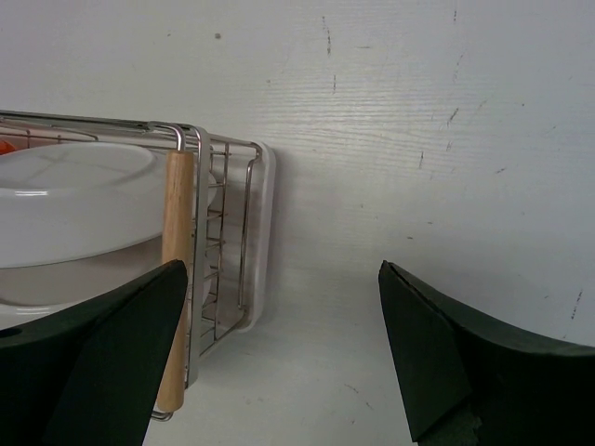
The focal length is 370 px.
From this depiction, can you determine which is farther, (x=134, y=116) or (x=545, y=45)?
(x=134, y=116)

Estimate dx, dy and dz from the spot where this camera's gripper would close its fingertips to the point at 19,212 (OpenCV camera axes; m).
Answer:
(-0.148, -0.026, 0.050)

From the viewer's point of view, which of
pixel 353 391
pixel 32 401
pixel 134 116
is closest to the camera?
pixel 32 401

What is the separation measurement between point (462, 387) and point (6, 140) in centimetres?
45.0

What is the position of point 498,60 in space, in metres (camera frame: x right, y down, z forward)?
(0.162, -0.135, 0.290)

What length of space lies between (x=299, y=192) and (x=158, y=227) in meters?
0.163

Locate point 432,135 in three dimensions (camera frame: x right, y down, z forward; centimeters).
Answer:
(11.6, -8.0, 31.1)

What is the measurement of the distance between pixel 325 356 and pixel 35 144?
0.372 metres

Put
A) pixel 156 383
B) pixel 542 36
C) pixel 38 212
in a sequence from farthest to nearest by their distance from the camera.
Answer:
pixel 542 36 → pixel 38 212 → pixel 156 383

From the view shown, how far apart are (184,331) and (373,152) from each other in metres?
0.220

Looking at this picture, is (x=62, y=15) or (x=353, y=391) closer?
(x=353, y=391)

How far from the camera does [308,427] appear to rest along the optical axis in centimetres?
38.2

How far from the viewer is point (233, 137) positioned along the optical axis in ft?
1.189

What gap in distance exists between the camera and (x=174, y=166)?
0.180 metres

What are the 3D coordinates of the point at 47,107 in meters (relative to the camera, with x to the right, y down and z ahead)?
(-0.294, -0.143, 0.423)

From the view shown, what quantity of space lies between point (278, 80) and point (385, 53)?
99mm

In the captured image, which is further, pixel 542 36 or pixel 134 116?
pixel 134 116

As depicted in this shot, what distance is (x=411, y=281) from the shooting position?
0.397 feet

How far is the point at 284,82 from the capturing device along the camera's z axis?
0.341m

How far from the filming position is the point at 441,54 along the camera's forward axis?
301mm

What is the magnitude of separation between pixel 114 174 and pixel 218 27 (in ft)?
0.636

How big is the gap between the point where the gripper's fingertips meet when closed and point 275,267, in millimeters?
220

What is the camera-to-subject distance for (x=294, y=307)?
14.48 inches

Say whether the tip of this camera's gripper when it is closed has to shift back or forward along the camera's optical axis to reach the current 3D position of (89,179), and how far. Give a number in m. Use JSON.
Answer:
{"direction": "forward", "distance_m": 0.087}

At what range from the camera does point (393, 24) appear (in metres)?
0.308

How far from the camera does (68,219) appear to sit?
20.0cm

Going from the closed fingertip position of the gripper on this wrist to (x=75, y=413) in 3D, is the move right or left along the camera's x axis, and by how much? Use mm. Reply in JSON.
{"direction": "left", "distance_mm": 41}
